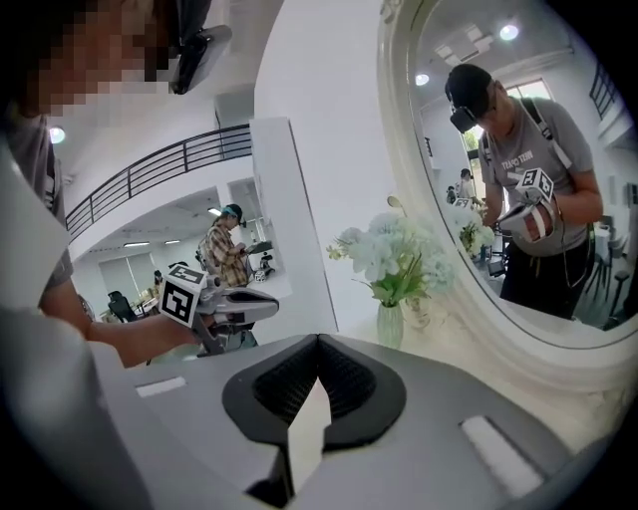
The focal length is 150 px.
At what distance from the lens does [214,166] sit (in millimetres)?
1973

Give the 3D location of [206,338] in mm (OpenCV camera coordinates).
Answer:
(-176, 127, 186)

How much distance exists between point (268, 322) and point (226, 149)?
2802 millimetres

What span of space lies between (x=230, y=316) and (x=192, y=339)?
0.091 metres

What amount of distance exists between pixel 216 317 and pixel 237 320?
0.105 feet

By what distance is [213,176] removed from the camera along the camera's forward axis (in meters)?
2.004

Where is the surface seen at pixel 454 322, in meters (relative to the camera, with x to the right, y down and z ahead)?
(0.253, 0.123, 0.215)

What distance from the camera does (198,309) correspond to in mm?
176

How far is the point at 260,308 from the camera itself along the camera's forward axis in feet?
0.725

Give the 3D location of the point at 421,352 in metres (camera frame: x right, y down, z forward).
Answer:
(0.226, 0.212, 0.266)

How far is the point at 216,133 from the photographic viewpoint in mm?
1881

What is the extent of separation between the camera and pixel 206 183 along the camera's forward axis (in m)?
1.992

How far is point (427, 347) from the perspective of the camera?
27.2cm

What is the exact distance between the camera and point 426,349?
10.56 inches

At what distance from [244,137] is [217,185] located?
970 millimetres

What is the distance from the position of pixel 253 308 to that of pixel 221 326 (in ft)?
0.210

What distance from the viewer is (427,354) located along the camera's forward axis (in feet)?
0.840
